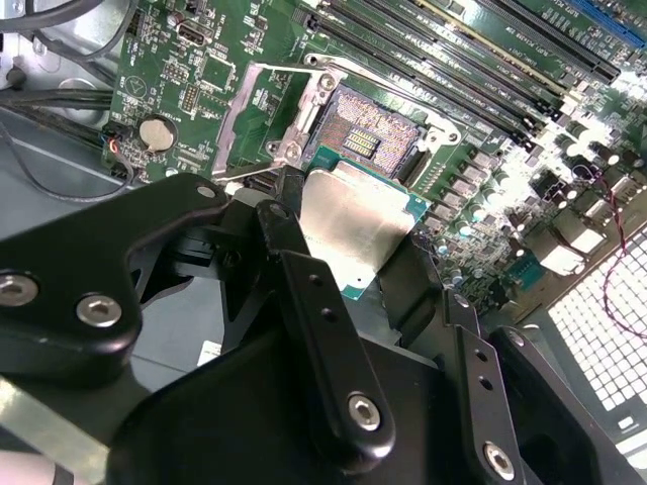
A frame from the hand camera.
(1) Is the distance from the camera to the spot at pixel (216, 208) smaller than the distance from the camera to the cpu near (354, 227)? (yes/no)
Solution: yes
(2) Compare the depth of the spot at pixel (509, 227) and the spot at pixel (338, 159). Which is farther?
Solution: the spot at pixel (509, 227)
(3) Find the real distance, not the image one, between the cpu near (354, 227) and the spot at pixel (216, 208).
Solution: 58 millimetres
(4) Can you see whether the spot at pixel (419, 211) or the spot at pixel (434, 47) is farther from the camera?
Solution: the spot at pixel (434, 47)
